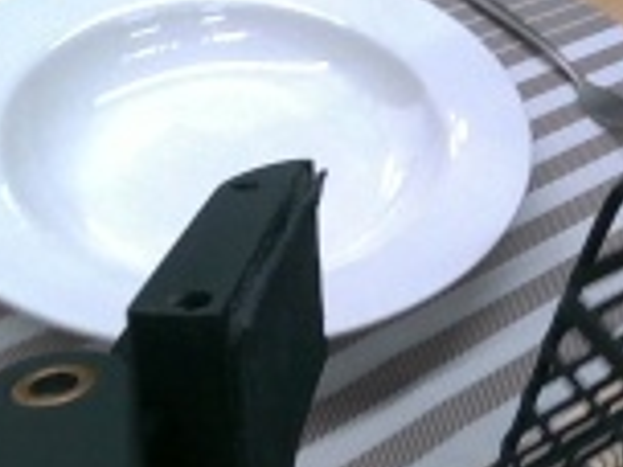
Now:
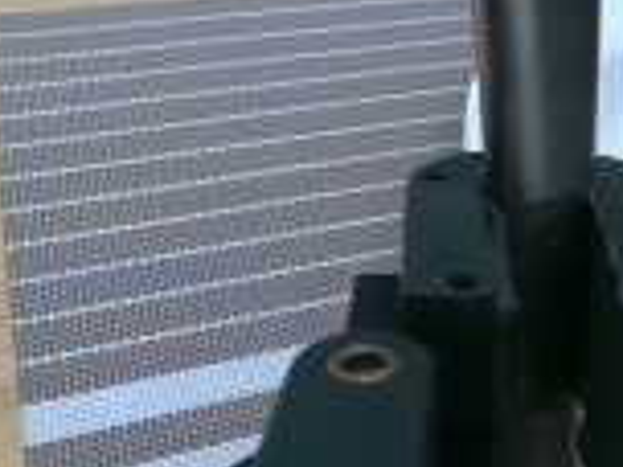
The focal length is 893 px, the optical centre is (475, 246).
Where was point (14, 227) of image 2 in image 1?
out of view
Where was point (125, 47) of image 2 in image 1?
out of view
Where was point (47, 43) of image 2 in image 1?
out of view
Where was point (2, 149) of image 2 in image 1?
out of view
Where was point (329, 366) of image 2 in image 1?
on the gripper
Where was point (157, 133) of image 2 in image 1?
out of view
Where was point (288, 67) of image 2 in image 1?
out of view
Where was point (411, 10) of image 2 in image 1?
out of view
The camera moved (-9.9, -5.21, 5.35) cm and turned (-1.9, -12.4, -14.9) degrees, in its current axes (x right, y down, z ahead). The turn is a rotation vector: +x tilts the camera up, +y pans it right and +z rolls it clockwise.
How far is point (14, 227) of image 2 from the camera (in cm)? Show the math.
Same point in image 1: out of view, so can't triangulate
Depth by eye ≈ 24.8 cm
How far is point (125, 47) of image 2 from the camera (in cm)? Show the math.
Same point in image 1: out of view, so can't triangulate
Depth by eye ≈ 29.9 cm
